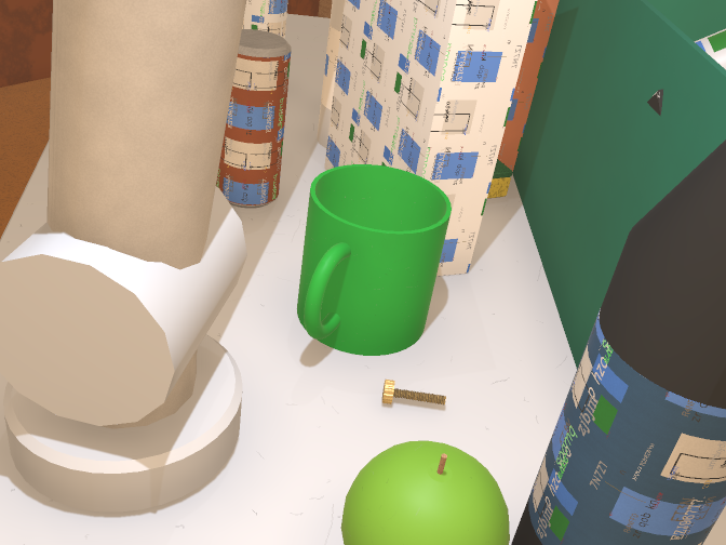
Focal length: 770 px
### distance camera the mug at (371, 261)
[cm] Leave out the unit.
46.3

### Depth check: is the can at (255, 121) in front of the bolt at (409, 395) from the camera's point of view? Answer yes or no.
no

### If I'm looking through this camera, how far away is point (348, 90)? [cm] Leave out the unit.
64.8

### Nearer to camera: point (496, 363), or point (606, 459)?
point (606, 459)

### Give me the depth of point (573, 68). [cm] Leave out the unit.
61.3

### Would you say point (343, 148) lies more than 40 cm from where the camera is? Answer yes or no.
yes

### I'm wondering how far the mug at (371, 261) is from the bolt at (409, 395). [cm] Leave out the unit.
8.4

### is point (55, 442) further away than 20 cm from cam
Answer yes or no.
yes

